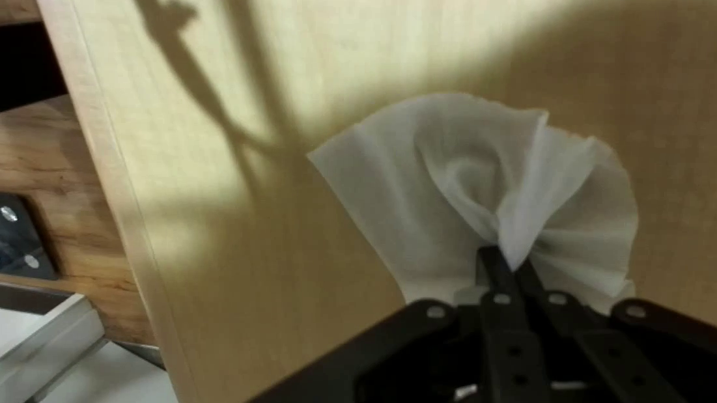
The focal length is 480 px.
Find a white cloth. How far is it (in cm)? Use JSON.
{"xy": [392, 196], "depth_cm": 16.9}
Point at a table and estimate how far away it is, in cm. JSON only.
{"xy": [260, 274], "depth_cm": 20.1}
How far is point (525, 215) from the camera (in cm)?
14.7
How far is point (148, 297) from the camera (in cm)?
22.5
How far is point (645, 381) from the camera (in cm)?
8.9
